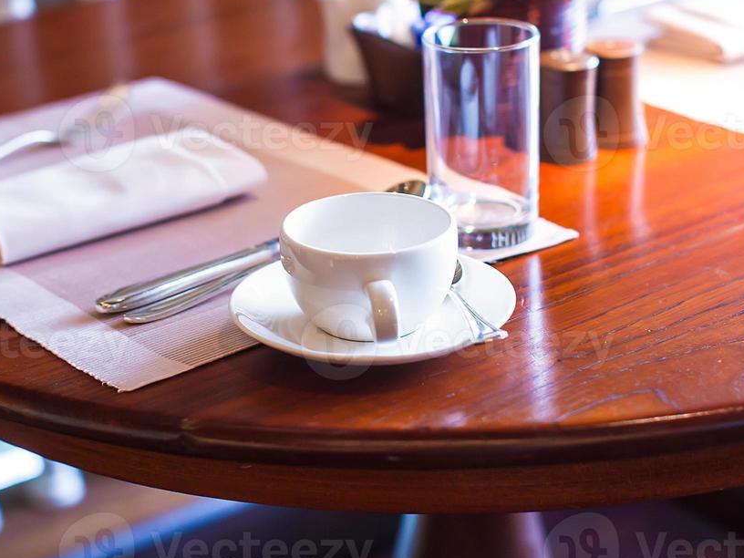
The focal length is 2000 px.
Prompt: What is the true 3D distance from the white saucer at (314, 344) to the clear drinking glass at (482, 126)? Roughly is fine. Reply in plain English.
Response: 7 inches

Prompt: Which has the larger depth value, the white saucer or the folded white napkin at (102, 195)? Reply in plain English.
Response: It would be the folded white napkin.

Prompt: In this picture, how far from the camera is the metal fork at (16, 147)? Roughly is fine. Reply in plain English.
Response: About 49 inches.

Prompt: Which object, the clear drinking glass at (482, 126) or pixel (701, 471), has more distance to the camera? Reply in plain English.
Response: The clear drinking glass at (482, 126) is further.

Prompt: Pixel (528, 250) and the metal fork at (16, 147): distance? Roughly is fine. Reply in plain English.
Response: 14 inches

